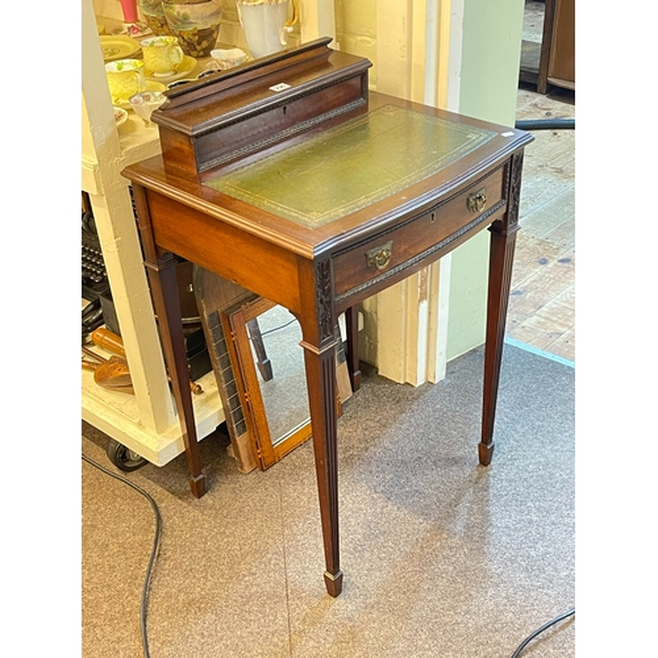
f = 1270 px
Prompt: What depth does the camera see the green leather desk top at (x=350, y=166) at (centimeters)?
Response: About 230.5 cm

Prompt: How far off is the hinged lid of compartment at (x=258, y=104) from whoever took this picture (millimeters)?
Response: About 2319 mm

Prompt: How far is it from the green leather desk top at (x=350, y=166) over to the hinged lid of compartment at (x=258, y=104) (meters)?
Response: About 0.205 m

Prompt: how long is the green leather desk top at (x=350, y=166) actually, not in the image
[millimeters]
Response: About 527 mm

